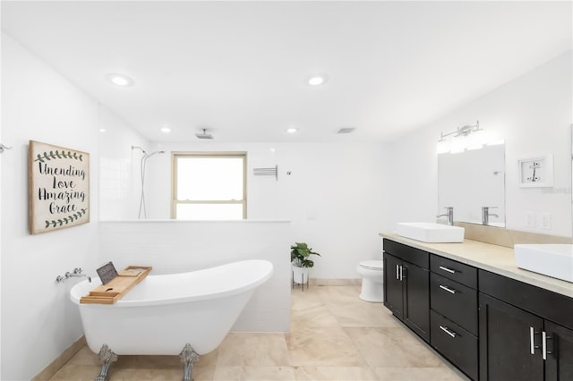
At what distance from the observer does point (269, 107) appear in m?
2.64

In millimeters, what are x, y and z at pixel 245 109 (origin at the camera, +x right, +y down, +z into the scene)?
(-419, -834, 2684)

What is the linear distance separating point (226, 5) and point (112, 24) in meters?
0.65

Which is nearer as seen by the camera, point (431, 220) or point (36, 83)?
point (36, 83)

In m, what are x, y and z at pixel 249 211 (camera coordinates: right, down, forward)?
(-0.58, 0.33, 4.08)

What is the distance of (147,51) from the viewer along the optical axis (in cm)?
163

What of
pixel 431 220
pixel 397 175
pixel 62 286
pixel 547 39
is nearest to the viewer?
pixel 547 39

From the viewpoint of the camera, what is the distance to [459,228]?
2.40m

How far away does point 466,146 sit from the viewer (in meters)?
2.66

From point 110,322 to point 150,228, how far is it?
0.94 metres

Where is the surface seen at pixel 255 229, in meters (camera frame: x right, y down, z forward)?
(-0.31, 0.39, 2.58)

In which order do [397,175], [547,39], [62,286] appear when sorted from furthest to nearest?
[397,175] → [62,286] → [547,39]

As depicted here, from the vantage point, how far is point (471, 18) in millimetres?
1355

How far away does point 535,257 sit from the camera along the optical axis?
1.43 meters

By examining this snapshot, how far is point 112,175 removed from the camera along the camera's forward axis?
110 inches

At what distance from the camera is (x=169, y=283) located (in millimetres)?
2410

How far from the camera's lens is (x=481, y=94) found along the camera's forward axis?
2.36 m

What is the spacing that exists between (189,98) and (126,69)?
23.1 inches

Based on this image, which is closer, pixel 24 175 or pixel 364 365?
pixel 24 175

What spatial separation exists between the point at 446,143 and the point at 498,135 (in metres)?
0.61

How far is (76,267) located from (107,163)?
1.06m

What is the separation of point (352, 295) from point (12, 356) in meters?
3.28

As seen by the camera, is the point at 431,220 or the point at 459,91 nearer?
the point at 459,91
